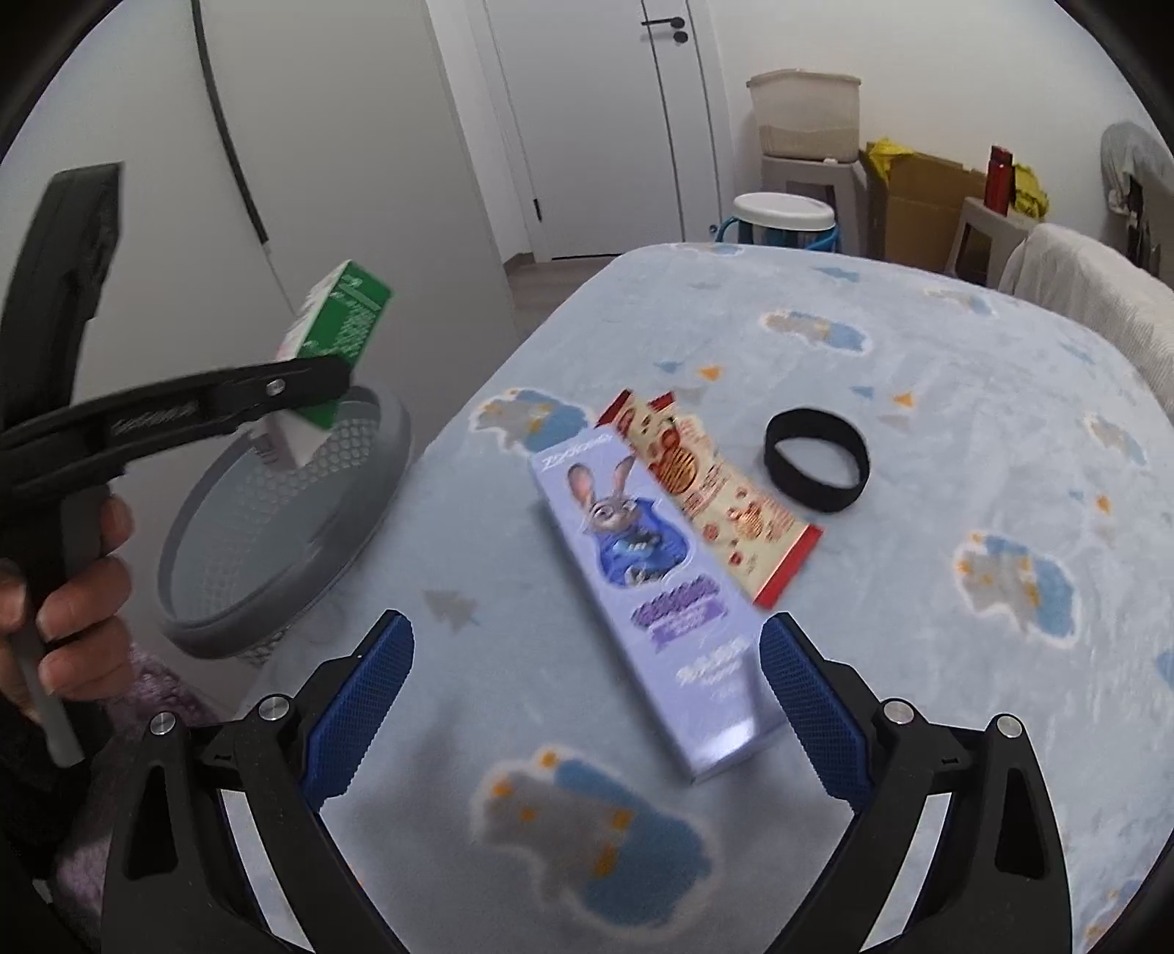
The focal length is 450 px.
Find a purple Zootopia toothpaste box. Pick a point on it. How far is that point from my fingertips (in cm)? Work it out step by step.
Where the fingertips would meet: at (591, 616), depth ≈ 12.9 cm
Purple Zootopia toothpaste box: at (687, 630), depth ≈ 13.8 cm
Ahead = object depth − fingertip depth = 13.8 − 12.9 = 0.9 cm
Right of the fingertips ≈ 3.1 cm
Down from the fingertips ≈ 0.8 cm
Distance = √(ahead² + right² + down²) = √(0.9² + 3.1² + 0.8²) = 3.3 cm
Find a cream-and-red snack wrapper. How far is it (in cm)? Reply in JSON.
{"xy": [760, 541], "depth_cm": 17.7}
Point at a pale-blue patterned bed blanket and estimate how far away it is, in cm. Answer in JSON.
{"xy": [519, 806], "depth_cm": 13.1}
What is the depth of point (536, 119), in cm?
136.1
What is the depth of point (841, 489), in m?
0.18
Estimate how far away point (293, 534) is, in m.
0.41
